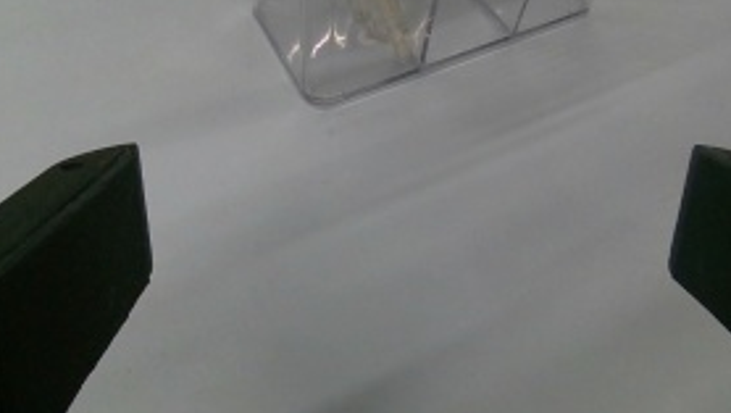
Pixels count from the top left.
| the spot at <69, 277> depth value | 73 millimetres |
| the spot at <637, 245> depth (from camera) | 176 millimetres |
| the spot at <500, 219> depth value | 178 millimetres |
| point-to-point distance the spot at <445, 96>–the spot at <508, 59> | 33 millimetres |
